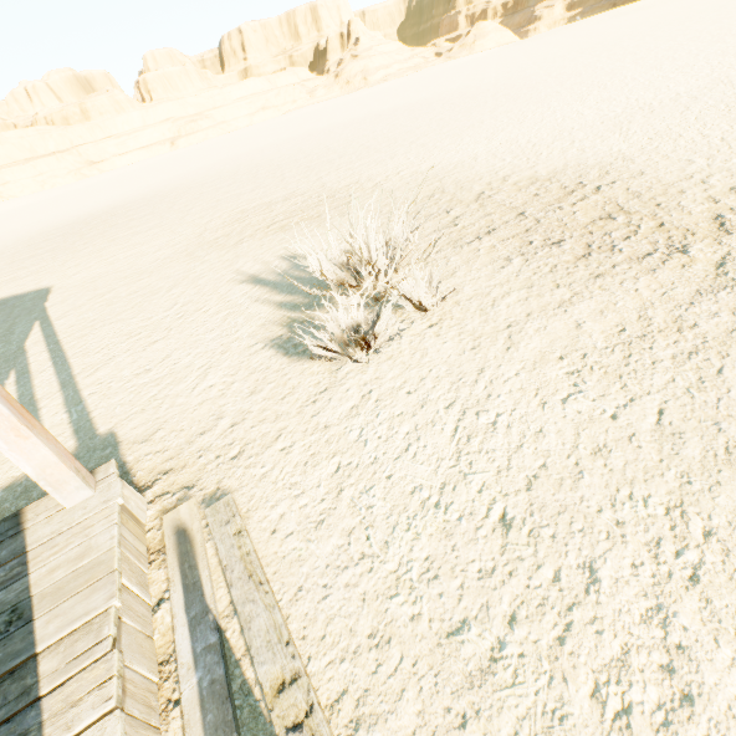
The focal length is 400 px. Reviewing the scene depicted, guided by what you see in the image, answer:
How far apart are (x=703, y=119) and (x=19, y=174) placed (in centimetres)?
8941

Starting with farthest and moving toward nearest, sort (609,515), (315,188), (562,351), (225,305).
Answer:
1. (315,188)
2. (225,305)
3. (562,351)
4. (609,515)

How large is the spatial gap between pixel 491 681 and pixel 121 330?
22.0 ft

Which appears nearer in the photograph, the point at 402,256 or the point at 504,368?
the point at 504,368

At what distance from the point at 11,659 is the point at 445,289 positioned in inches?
172

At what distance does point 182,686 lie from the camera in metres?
2.01

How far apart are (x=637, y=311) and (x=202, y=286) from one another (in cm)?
647

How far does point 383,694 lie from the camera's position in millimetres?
1791

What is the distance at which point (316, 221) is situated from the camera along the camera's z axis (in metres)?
8.52

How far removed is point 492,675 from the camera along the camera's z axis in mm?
1732

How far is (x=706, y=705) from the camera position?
1.48m

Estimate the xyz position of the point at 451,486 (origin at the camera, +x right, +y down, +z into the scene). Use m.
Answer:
(0.53, 0.75, 2.52)

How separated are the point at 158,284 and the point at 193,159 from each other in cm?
4017

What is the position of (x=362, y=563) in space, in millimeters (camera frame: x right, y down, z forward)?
(-28, 1110, 2286)

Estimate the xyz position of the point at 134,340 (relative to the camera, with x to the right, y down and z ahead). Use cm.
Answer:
(-339, -42, 589)

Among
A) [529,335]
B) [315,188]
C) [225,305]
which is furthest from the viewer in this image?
[315,188]

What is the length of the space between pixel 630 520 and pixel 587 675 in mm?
789

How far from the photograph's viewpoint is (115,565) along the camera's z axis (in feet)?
7.27

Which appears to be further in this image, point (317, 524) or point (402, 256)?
point (402, 256)

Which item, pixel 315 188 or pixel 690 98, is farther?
pixel 315 188

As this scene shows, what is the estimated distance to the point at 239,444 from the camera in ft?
11.2

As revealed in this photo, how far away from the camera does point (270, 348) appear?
4.59m

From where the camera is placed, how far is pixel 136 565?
2550mm
